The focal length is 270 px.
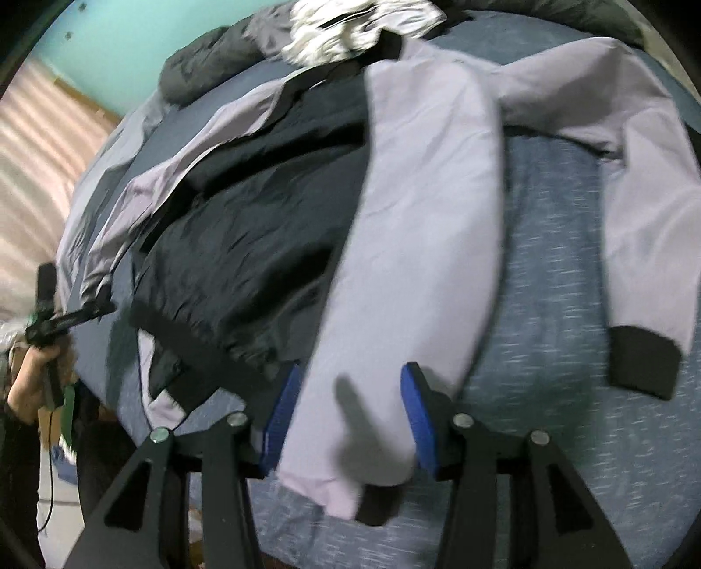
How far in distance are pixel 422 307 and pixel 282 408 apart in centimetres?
10.0

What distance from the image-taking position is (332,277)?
20.6cm

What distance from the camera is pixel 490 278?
145 mm

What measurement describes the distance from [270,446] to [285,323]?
0.486ft

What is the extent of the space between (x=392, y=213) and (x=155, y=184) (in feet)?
1.53

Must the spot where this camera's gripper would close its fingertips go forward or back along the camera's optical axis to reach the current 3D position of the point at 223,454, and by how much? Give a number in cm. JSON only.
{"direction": "back", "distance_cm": 7.0}

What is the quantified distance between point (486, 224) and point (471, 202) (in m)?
0.02

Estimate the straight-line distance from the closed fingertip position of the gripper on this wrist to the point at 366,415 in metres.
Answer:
0.04

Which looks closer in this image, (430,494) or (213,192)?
(430,494)

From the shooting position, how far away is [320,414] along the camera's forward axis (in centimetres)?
16.4

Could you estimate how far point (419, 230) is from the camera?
0.581 ft

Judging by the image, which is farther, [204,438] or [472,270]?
[472,270]

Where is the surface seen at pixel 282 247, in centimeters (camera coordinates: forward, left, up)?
(21.4, 5.6, 4.4)

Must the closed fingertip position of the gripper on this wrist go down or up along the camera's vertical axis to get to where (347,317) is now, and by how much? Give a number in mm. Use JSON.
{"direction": "up", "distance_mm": 26}

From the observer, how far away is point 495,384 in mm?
153

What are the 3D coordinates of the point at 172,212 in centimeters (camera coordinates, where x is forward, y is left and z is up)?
(31.1, 25.6, 12.8)

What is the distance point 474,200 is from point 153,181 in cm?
53.3

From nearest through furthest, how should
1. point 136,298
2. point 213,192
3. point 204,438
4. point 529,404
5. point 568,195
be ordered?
point 204,438 → point 529,404 → point 568,195 → point 136,298 → point 213,192

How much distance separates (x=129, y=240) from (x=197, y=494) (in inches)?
18.90

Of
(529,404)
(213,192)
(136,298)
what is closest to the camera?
(529,404)

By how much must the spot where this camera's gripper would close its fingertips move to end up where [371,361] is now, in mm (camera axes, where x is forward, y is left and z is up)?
(32, -12, 0)

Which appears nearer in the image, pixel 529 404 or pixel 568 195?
pixel 529 404

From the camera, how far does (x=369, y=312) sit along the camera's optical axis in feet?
0.58

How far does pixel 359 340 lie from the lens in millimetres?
172

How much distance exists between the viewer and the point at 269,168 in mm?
260

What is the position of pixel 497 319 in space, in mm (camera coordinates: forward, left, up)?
(170, -103, -12)

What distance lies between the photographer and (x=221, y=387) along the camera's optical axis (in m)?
0.21
